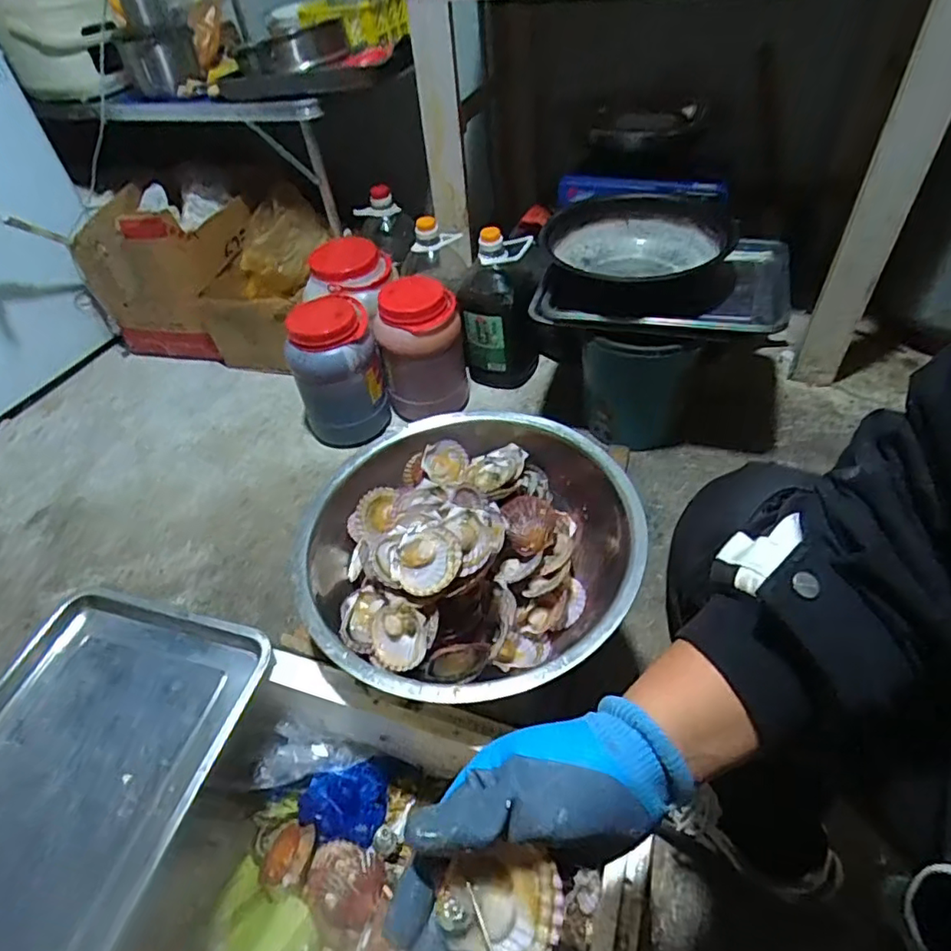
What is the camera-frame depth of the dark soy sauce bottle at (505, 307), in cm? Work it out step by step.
Edges: (498, 227), (493, 388)
Physical size across the view ≈ 34.7 cm
Apparent size = √((498 − 493)² + (388 − 227)²) = 161 px
Focal length ≈ 600 px
Depth = focal length × physical size ÷ apparent size = 600 × 34.7 ÷ 161 = 129.3 cm
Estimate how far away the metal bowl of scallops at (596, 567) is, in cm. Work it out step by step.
Edges: (296, 559), (647, 559)
Physical size across the view ≈ 39.2 cm
Apparent size = 647 − 296 = 351 px
Depth = focal length × physical size ÷ apparent size = 600 × 39.2 ÷ 351 = 67.0 cm
